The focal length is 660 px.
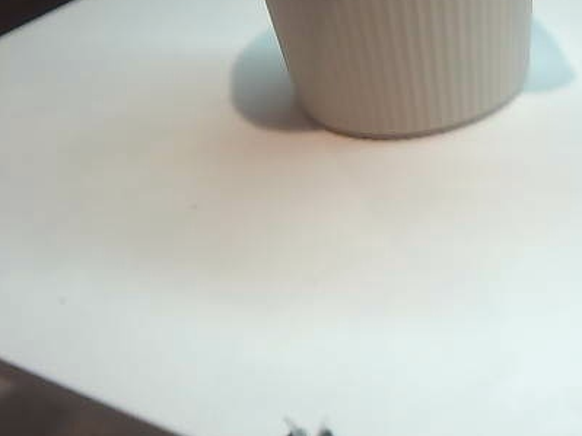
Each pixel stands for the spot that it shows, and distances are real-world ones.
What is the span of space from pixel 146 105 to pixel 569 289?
41.9cm

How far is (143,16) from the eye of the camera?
823 mm

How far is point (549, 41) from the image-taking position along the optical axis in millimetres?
547

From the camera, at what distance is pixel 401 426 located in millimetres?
284

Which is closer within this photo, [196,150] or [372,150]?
[372,150]

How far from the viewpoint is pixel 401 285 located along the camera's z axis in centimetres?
35.3

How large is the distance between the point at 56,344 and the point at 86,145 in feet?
0.78

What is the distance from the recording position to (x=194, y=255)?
416 millimetres

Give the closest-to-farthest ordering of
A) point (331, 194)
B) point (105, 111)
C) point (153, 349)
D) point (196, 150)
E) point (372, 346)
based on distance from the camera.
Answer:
point (372, 346)
point (153, 349)
point (331, 194)
point (196, 150)
point (105, 111)

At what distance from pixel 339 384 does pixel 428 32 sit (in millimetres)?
232

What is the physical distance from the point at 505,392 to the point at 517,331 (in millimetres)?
36

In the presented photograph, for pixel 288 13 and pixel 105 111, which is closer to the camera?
pixel 288 13

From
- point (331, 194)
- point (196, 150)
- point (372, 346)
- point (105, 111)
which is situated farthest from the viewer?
point (105, 111)

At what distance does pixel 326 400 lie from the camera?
1.002 feet

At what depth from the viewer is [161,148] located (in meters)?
0.54

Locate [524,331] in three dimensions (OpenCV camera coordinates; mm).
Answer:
(110, 54, 307)

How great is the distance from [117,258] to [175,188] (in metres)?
0.08

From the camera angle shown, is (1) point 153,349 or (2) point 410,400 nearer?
(2) point 410,400

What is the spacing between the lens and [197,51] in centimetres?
69.5

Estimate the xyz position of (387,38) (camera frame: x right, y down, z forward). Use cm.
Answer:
(6.2, -11.6, 41.9)

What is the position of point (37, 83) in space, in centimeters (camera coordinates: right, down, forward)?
(-25.8, -13.9, 71.3)

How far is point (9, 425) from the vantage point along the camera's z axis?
4.447 ft

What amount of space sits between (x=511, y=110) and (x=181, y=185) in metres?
0.25
